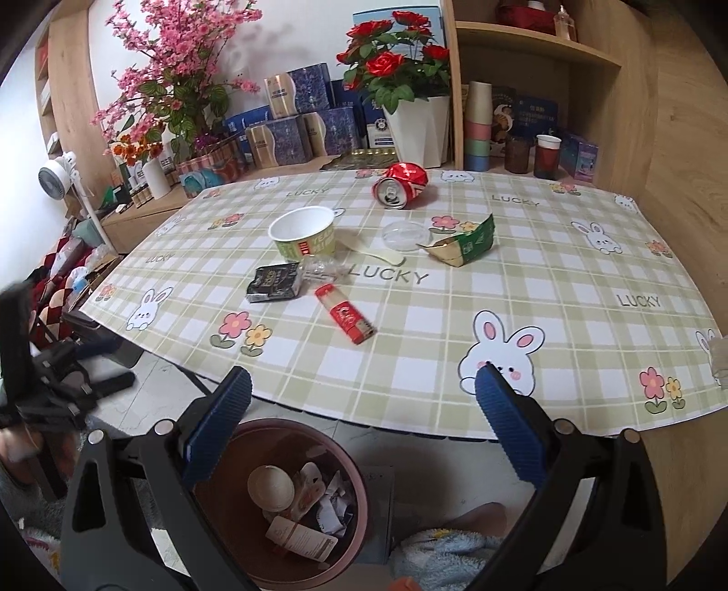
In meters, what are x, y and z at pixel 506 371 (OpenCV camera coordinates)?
(0.121, 0.068, 0.211)

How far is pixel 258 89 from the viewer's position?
743mm

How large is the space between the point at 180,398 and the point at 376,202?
88.2cm

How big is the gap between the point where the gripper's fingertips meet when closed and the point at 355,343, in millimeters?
126

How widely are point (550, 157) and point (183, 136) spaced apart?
1.34 metres

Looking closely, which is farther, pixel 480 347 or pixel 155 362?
pixel 155 362

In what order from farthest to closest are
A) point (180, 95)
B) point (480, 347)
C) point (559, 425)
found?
point (180, 95) → point (480, 347) → point (559, 425)

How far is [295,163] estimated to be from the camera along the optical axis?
851 mm

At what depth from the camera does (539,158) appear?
1.770ft

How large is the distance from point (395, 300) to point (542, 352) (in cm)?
15.8

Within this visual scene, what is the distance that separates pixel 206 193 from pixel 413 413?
0.83 metres

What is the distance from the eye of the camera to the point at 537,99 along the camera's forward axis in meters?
0.58

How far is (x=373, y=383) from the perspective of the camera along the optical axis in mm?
224

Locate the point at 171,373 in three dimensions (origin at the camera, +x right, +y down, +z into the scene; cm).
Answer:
(-72.2, 30.8, 83.7)

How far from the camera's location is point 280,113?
76.9 centimetres

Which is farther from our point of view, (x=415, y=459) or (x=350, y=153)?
(x=350, y=153)

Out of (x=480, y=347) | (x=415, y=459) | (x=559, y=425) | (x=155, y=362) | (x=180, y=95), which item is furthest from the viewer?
(x=155, y=362)

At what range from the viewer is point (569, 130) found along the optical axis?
1.972 feet

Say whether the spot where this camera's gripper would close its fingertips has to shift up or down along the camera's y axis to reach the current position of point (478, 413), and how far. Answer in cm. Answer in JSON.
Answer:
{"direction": "down", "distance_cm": 5.7}

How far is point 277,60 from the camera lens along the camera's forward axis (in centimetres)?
76.0

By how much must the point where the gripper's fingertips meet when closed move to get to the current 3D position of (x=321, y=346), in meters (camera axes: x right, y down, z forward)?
(-0.042, 0.015, 0.130)

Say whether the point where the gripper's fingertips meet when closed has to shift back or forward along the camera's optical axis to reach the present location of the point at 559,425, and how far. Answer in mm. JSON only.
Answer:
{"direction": "back", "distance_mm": 66}

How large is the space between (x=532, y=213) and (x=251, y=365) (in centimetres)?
46.2

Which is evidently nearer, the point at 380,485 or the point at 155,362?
the point at 380,485

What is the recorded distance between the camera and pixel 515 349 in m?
0.23

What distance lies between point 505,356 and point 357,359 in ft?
0.43

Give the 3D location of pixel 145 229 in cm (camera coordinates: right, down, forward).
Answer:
(-104.7, -29.9, 101.4)
